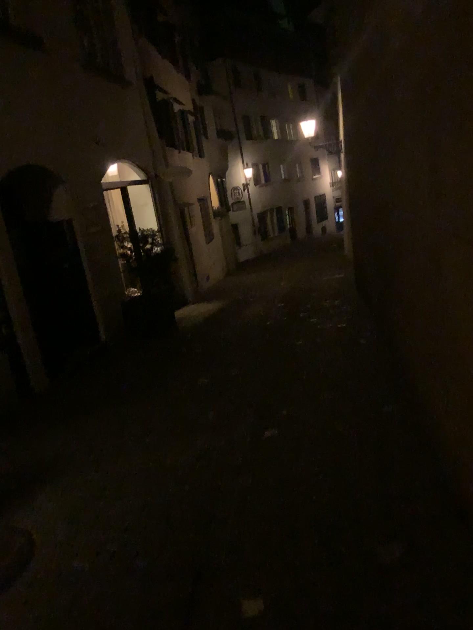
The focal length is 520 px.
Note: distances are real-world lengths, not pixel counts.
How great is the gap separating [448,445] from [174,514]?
4.74ft

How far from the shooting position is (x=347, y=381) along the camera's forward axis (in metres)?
4.39

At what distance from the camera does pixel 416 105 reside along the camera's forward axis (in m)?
2.45

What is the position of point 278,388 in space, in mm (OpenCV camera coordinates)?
(373, 700, 4527)

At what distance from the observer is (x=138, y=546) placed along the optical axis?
2557 millimetres

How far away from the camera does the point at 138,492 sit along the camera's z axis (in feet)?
10.1

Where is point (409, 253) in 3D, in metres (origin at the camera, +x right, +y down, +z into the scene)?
(0.98, -0.31, 2.94)

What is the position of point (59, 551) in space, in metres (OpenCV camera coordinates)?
(-0.88, 1.21, 2.61)

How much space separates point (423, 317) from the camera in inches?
109

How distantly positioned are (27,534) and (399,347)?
9.86 ft

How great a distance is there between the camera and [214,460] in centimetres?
336

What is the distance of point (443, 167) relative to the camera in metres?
2.11

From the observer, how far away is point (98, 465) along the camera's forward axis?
348 centimetres

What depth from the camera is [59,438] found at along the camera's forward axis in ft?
13.1
